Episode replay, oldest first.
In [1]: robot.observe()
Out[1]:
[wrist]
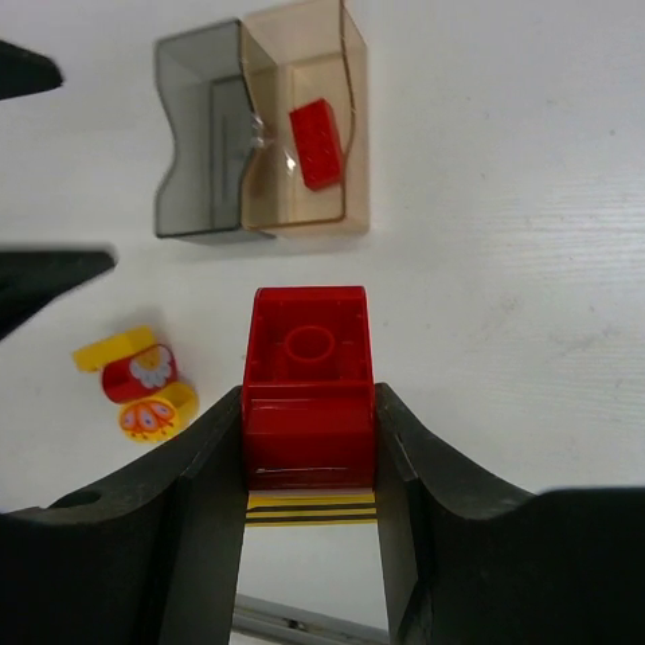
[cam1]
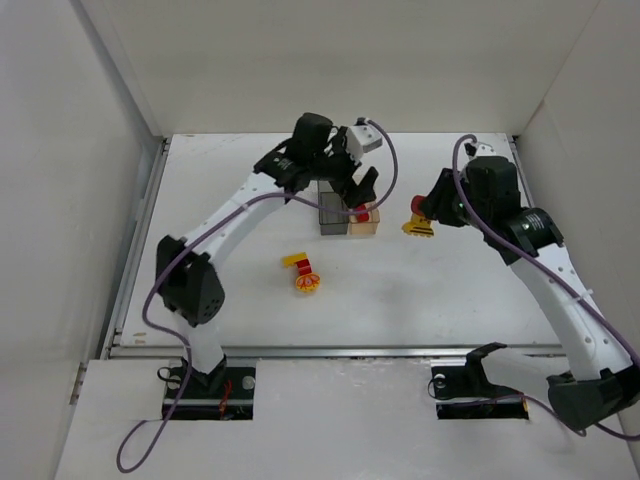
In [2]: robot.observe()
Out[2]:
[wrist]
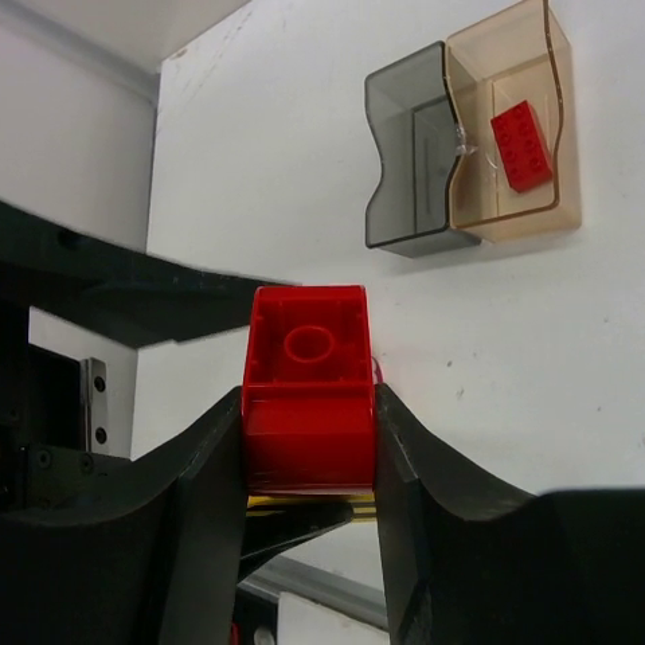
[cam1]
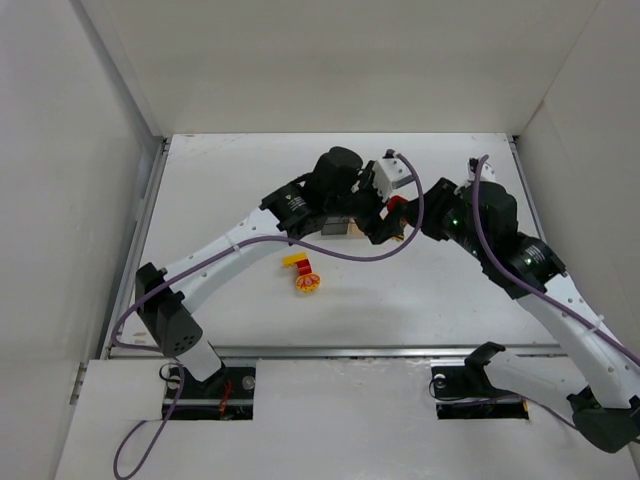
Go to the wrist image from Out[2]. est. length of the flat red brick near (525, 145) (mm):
66
